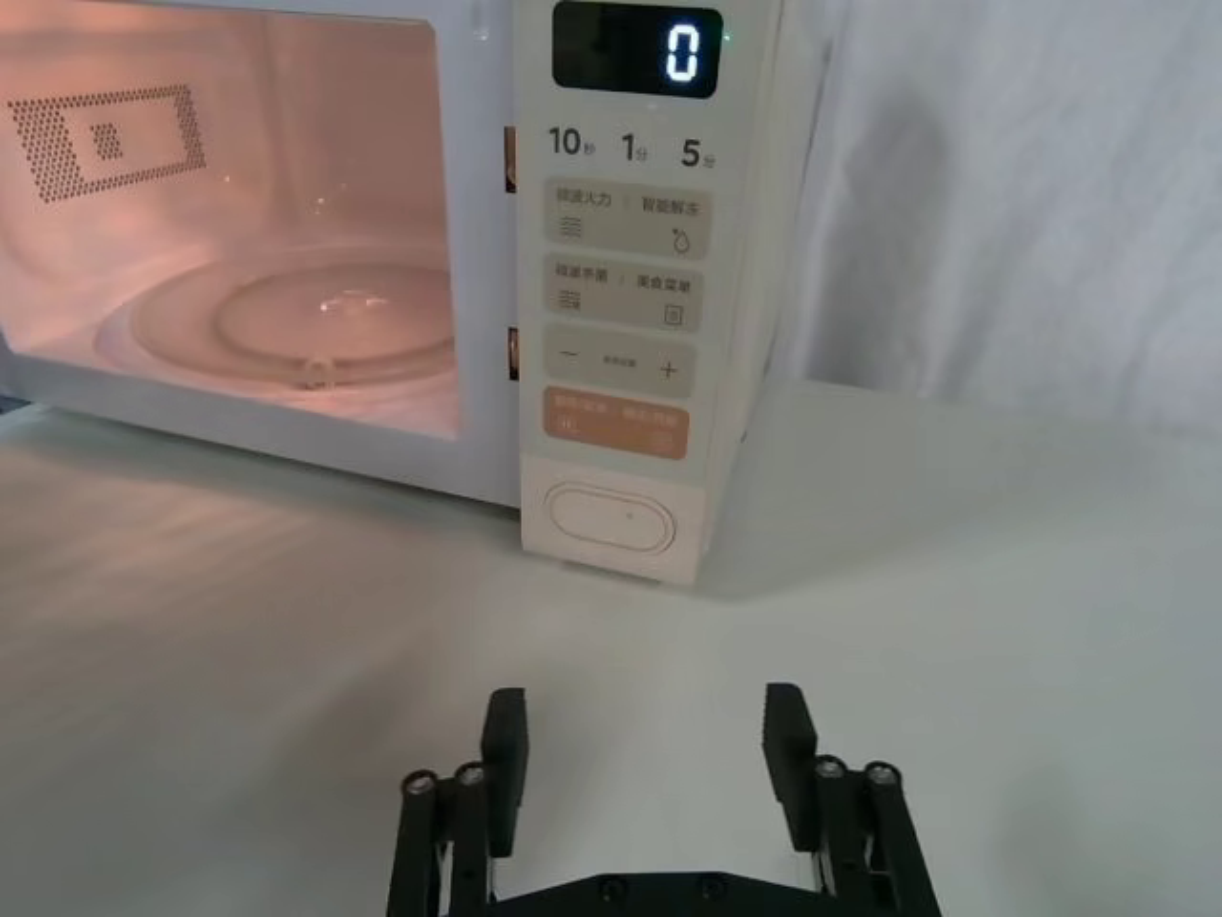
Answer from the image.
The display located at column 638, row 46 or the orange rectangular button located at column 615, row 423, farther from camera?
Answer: orange rectangular button
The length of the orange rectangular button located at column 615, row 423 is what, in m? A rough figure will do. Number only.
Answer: 0.06
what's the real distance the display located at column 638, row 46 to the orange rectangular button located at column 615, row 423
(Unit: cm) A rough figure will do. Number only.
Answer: 13
